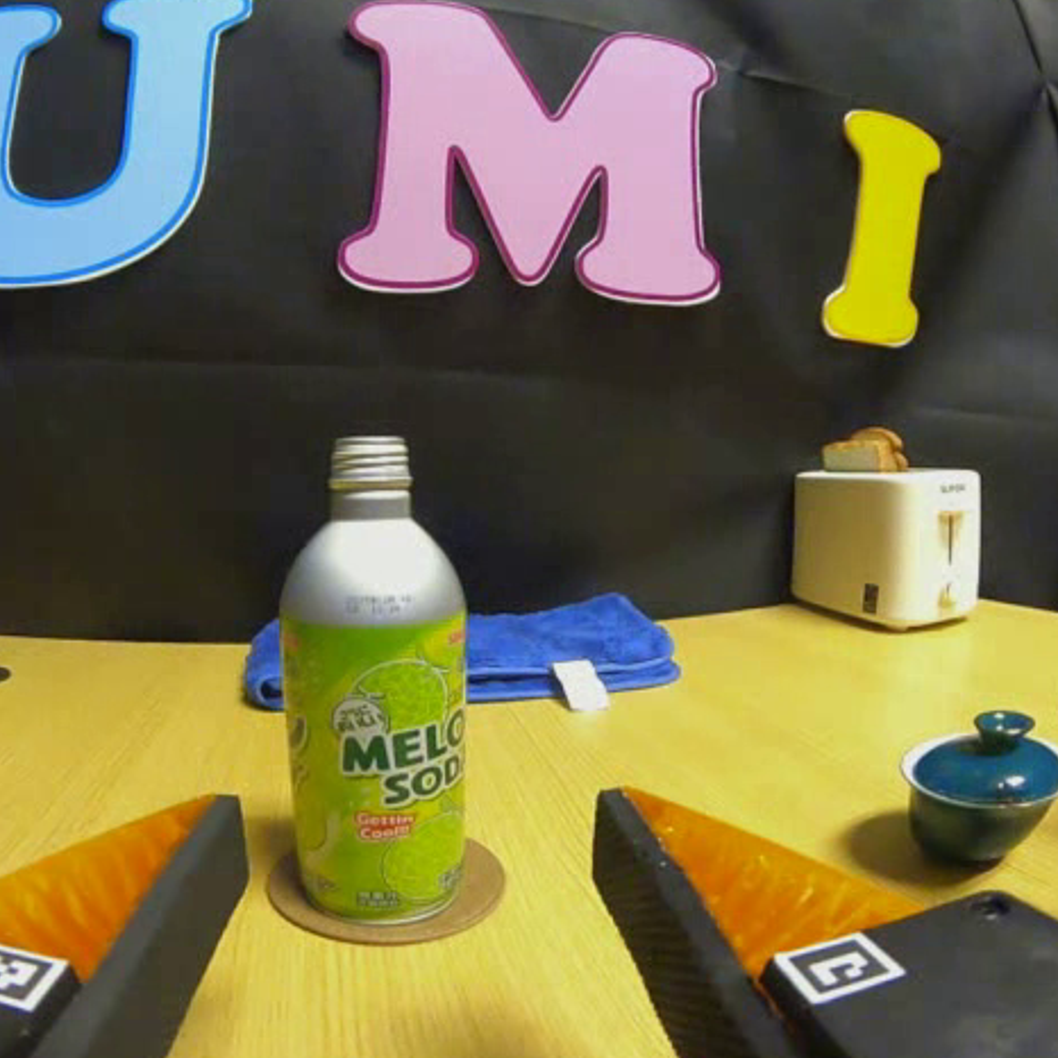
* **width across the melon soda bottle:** 5.0 centimeters
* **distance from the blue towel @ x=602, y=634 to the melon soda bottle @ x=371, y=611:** 36.9 centimeters
